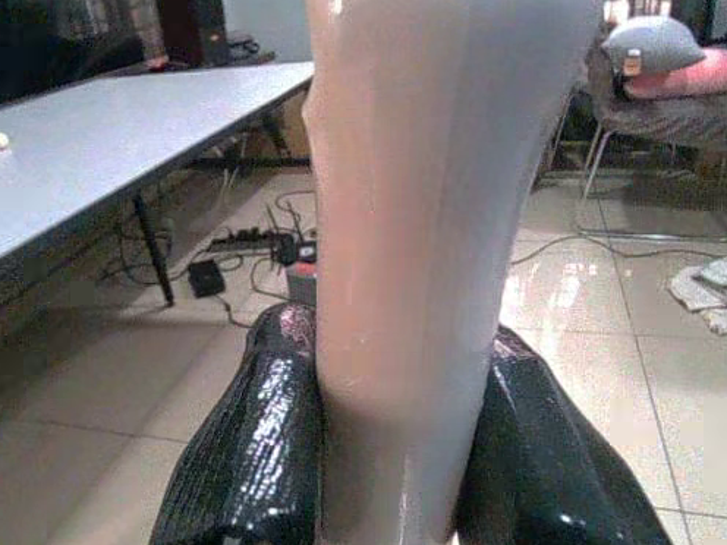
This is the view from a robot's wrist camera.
Prompt: The spot at pixel <5, 261> is how far from the spot at pixel <408, 536> (inches)? A rough figure will do. Tell me briefly.
Response: They're about 21 inches apart.

Prompt: What depth does the camera see the spot at pixel <375, 475> at (inches)? A rough figure will do. Tell me briefly.
Response: It's about 3 inches away.

Prompt: Estimate depth: the spot at pixel <469, 419>. I need it in inches. A rough figure will do. Tell me briefly.
Response: 3 inches from the camera.

Prompt: Please estimate how far the spot at pixel <705, 290> lies from the spot at pixel <375, 475>. I need it in inches. A rough figure will do. Tell me briefly.
Response: Roughly 60 inches.

Prompt: distance from camera to the spot at pixel <705, 290> (inches)? A rough figure will do. Tell me briefly.
Response: The depth is 55 inches.

Prompt: What distance is there between the spot at pixel <0, 166> and the spot at pixel <194, 449> (inches)? A rough figure will do. Tell me briefly.
Response: ~34 inches

